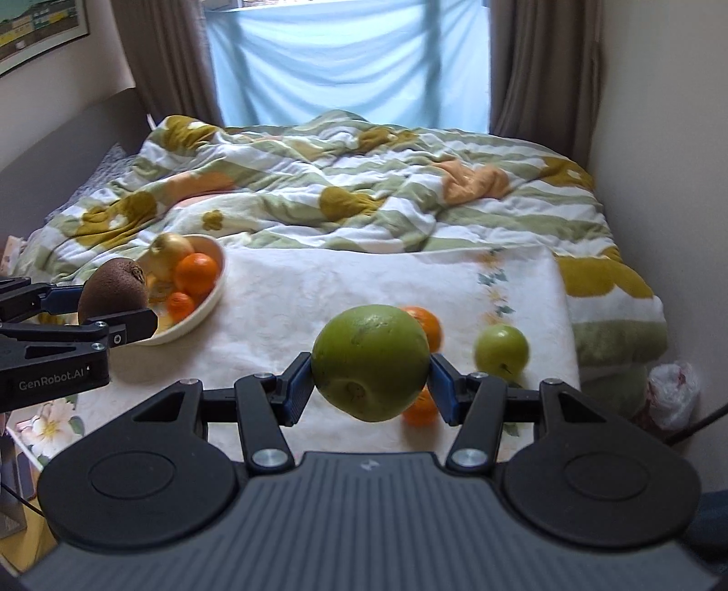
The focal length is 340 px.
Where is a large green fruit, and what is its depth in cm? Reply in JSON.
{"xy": [371, 360], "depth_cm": 12.1}
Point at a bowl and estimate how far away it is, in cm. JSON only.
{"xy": [214, 291], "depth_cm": 36.4}
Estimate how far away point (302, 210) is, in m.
0.814
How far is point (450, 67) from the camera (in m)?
1.222
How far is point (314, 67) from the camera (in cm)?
130.8
